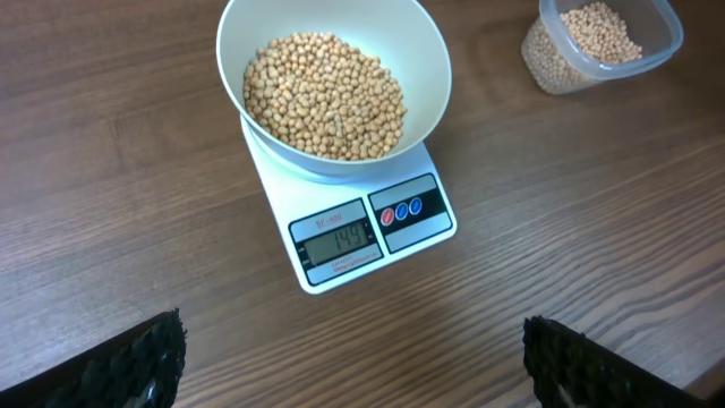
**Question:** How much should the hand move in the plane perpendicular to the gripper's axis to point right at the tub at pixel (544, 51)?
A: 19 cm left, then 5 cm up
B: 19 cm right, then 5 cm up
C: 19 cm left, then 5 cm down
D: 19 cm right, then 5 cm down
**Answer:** B: 19 cm right, then 5 cm up

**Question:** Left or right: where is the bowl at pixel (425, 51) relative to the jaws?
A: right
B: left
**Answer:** A: right

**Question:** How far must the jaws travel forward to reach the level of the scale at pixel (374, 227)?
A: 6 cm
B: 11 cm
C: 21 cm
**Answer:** C: 21 cm

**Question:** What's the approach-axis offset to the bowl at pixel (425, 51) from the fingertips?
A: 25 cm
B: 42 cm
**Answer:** A: 25 cm

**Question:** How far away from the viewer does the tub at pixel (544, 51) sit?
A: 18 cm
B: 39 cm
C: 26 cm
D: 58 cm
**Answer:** B: 39 cm

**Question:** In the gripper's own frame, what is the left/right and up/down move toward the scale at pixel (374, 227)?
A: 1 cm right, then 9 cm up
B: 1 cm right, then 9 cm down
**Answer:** B: 1 cm right, then 9 cm down

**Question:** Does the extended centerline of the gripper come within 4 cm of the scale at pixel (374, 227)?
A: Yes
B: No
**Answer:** B: No

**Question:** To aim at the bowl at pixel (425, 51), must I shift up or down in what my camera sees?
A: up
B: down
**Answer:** A: up

